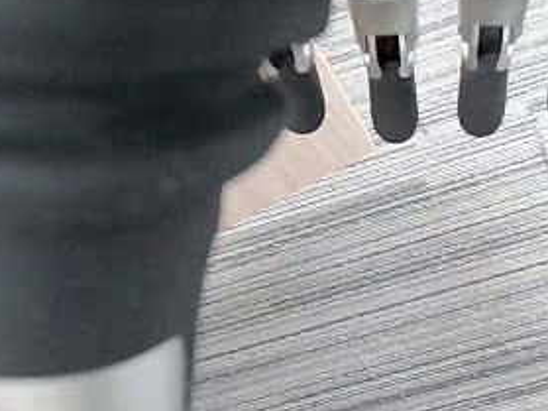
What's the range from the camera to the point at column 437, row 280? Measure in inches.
~22.6 inches
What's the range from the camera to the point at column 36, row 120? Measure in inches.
~2.1 inches
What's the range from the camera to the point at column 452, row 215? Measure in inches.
~23.3 inches
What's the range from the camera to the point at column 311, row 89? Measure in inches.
~7.3 inches
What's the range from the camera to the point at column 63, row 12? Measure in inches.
~2.0 inches
